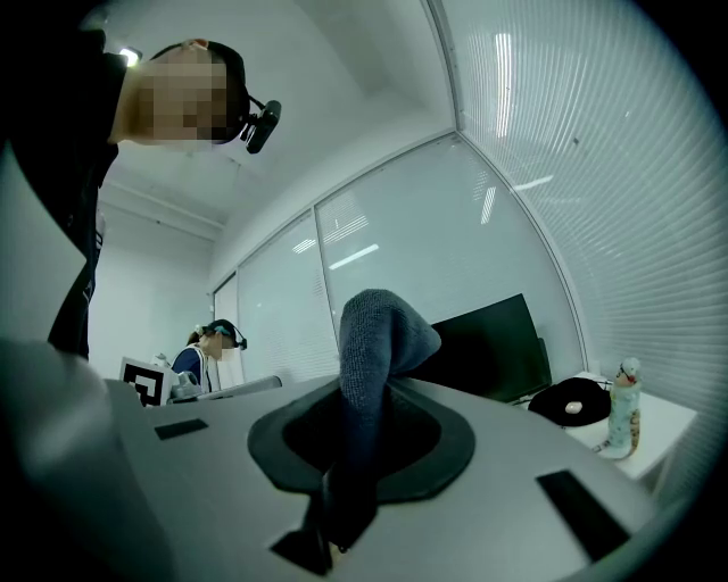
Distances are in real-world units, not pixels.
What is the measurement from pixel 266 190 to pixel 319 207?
1301mm

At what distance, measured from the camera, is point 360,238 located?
1127 mm

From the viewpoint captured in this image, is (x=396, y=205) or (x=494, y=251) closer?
(x=494, y=251)

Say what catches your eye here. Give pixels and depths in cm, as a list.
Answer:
- blue-grey knitted cloth (375, 330): 9.5 cm

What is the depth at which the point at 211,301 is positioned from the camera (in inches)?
85.79

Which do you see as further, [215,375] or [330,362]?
[215,375]

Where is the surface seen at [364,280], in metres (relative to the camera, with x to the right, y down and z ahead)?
(-0.007, -0.055, 1.049)

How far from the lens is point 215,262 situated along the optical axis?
95.36 inches

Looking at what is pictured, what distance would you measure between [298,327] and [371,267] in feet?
2.296

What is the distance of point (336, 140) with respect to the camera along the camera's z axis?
153.9 cm

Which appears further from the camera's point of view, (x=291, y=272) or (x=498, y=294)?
(x=291, y=272)

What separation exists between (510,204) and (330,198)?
1299mm

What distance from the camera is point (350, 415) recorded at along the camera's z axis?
0.262 feet

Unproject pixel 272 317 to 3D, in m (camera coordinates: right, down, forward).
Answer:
(-0.812, 0.249, 1.381)

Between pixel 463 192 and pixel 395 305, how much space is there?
1.110 metres

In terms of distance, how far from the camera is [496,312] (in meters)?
0.547

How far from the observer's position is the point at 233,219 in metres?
2.366

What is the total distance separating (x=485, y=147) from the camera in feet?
2.367
